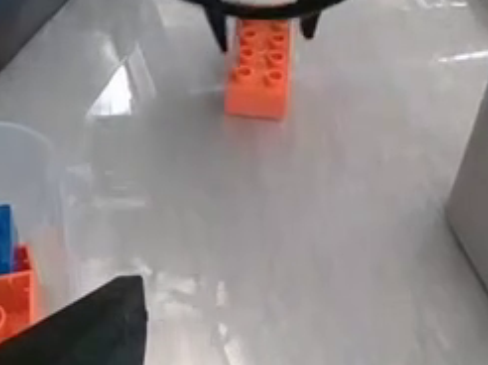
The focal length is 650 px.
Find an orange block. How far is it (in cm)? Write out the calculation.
Position in the image: (256, 100)
Opposite edges: (232, 68), (288, 71)
Apparent size = sqrt((288 - 232)^2 + (71 - 68)^2) = 56 px
Physical size: about 3.0 cm
Distance from the camera = focal length * physical size / apparent size = 650 * 3.0 / 56 = 34.8 cm
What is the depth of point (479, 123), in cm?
27.4
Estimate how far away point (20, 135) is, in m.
0.322
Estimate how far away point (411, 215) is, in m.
0.320
